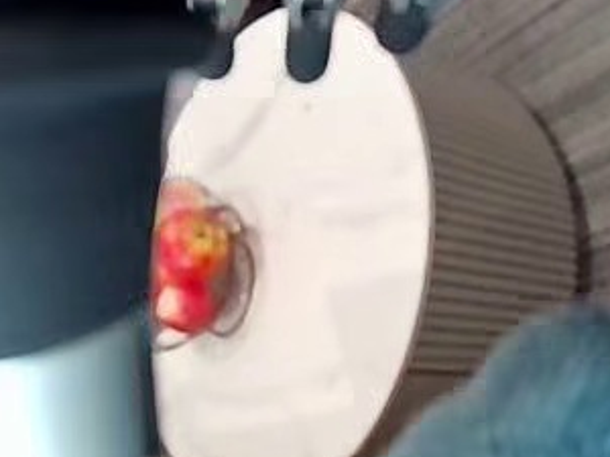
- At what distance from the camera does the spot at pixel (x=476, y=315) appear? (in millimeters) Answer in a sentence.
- In camera coordinates, the spot at pixel (x=476, y=315) has a depth of 592 mm.
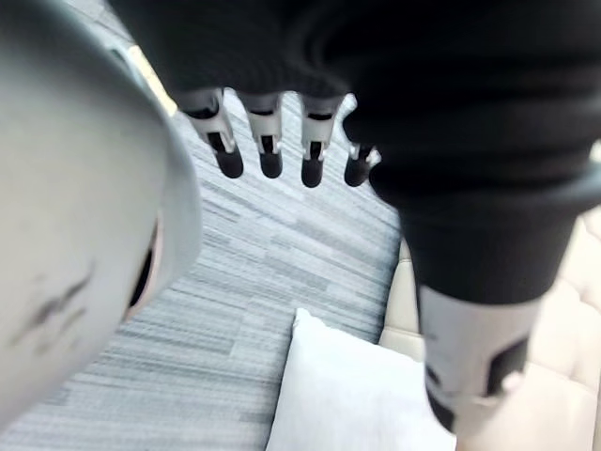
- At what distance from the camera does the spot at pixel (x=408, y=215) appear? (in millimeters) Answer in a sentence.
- In camera coordinates, the spot at pixel (x=408, y=215) has a depth of 61 mm.
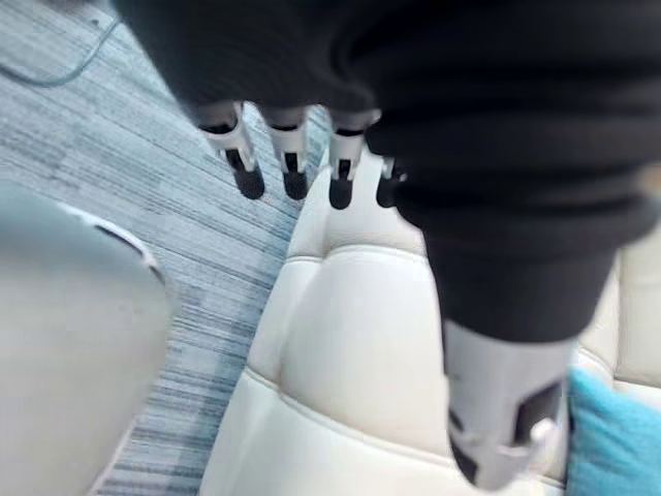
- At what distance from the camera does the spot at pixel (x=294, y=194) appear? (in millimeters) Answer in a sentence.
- In camera coordinates, the spot at pixel (x=294, y=194) has a depth of 196 mm.
